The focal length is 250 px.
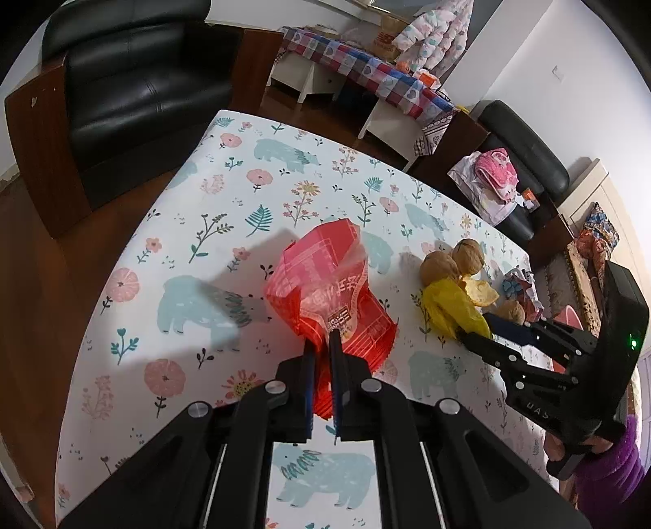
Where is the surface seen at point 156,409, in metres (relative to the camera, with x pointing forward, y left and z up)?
(0.092, 0.084, -0.067)

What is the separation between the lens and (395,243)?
8.62 inches

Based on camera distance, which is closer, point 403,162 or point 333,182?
point 333,182

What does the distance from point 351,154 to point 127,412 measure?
29.5 centimetres

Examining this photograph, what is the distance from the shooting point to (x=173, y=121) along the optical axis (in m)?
0.542

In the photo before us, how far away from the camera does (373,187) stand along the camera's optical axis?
250 mm

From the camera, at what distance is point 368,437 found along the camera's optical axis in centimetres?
6.5

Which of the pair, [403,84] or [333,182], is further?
[403,84]

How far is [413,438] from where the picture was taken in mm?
52

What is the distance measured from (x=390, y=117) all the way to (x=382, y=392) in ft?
4.980

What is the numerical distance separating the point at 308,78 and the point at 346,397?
1.810 m

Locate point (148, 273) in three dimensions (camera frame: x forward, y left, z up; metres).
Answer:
(0.121, 0.102, 0.002)

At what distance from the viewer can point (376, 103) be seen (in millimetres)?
1179

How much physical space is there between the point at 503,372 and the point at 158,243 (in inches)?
10.23

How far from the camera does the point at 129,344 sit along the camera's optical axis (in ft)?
0.326

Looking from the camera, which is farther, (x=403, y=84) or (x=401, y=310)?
(x=403, y=84)

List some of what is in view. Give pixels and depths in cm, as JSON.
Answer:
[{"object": "red snack wrapper", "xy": [326, 285], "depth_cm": 13.0}, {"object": "yellow wrapper", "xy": [448, 309], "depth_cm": 17.7}]

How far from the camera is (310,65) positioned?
3.951ft
